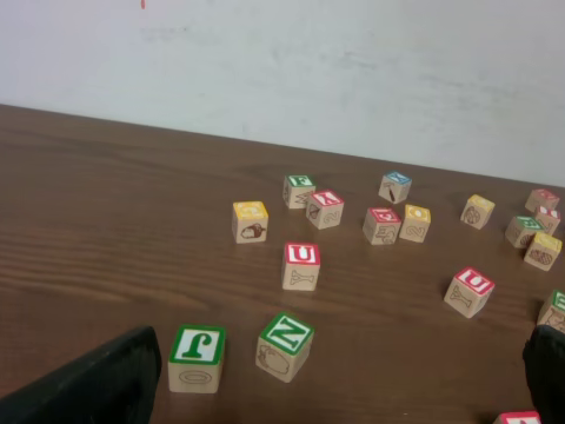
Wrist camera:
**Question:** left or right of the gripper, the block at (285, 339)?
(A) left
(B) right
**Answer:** (A)

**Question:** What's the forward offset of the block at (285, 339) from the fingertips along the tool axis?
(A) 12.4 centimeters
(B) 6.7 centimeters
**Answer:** (A)

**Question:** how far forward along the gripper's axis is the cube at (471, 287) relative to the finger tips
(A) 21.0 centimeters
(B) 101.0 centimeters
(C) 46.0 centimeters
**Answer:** (A)

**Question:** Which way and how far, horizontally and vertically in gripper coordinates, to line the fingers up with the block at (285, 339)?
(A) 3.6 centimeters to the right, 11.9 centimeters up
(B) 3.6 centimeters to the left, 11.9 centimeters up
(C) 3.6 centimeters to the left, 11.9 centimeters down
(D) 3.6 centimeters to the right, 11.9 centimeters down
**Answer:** (C)

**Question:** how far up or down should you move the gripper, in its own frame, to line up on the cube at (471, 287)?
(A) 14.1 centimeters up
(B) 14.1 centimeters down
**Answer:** (B)

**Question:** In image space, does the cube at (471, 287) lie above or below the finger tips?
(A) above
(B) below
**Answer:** (A)

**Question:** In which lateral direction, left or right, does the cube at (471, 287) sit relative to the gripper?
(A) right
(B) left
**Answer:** (A)

